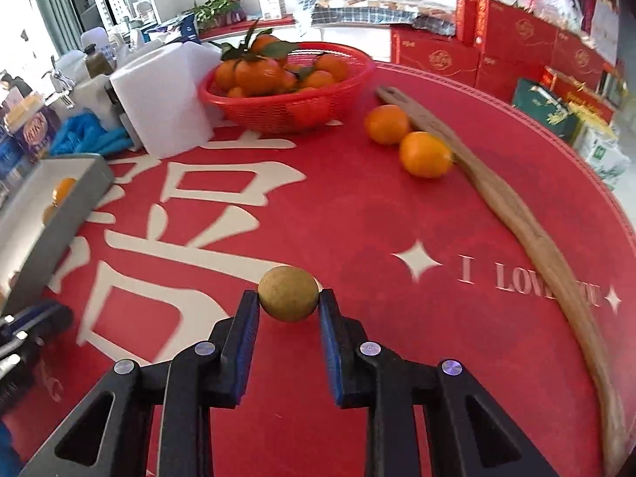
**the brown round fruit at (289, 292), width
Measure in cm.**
2.6

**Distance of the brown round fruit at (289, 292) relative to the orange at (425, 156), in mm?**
129

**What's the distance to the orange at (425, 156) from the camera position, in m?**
0.160

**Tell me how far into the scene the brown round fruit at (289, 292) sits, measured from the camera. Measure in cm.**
11.0

